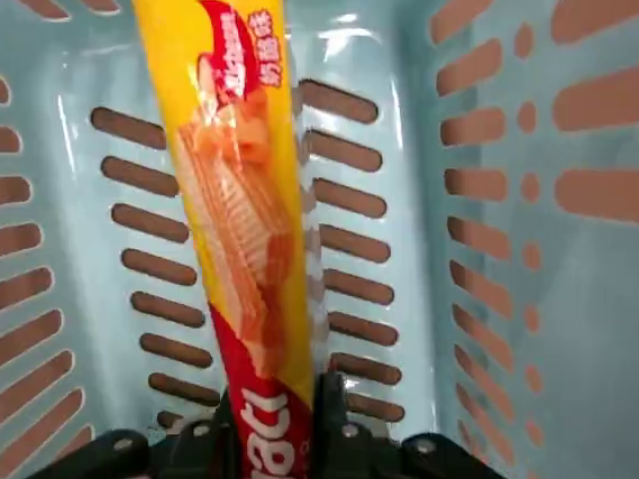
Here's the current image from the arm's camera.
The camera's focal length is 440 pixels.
3D dist the point at (144,448) to the point at (230,183): 7 centimeters
the point at (93,386) observed depth: 21 centimeters
depth to the point at (558,371): 12 centimeters
the point at (230,183) distance from viewpoint: 8 centimeters
depth to the point at (118,125): 20 centimeters
